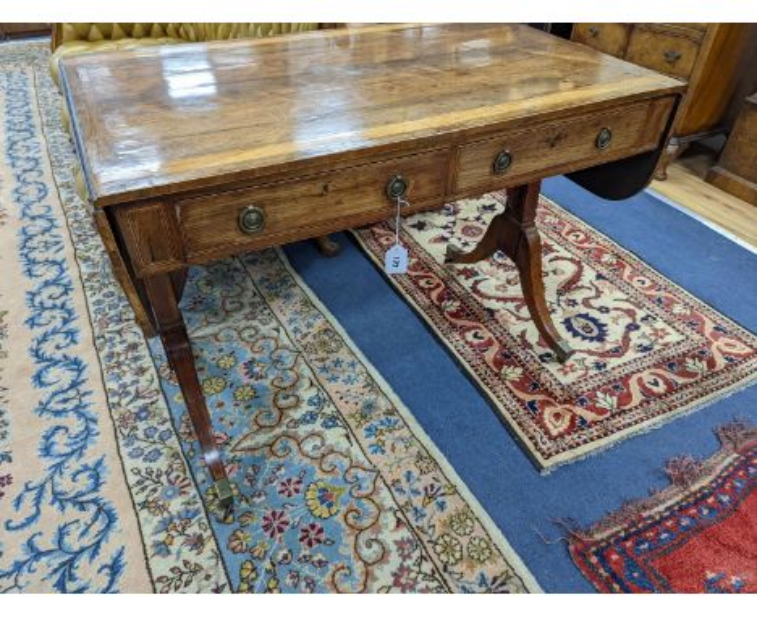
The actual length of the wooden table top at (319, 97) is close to three feet.
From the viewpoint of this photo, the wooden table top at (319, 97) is four feet away.
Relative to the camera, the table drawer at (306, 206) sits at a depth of four feet.
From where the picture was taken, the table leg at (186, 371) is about four feet away.
